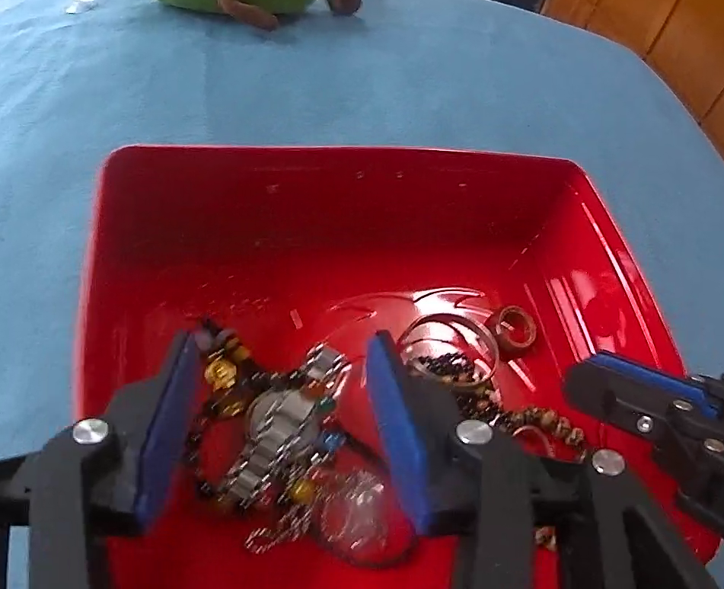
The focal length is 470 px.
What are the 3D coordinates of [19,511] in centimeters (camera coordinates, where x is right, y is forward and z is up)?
(-5.6, 5.9, -4.1)

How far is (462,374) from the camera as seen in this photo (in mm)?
227

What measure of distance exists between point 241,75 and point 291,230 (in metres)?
0.15

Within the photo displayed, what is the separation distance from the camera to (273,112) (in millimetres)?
291

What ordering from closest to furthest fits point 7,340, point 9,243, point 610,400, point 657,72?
1. point 610,400
2. point 7,340
3. point 9,243
4. point 657,72

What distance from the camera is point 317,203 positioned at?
0.22 m

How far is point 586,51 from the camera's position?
1.781 ft

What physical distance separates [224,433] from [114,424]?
11.6 cm

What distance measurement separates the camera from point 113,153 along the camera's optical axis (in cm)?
15.9

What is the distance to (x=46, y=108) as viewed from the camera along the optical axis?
0.24 meters

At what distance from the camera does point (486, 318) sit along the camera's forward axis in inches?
10.19

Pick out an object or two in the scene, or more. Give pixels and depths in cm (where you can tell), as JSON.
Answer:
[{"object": "brown wooden ring", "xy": [515, 330]}, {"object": "red tray", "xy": [326, 189], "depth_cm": 21.4}, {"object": "silver chain", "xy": [281, 433]}]

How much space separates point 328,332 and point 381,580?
0.12m

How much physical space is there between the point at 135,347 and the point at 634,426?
0.20 meters

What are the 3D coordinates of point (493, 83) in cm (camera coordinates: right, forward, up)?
(12.9, 39.4, 19.0)

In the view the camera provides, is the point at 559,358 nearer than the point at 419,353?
No

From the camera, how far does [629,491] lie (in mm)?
68

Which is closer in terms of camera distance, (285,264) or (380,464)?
(380,464)
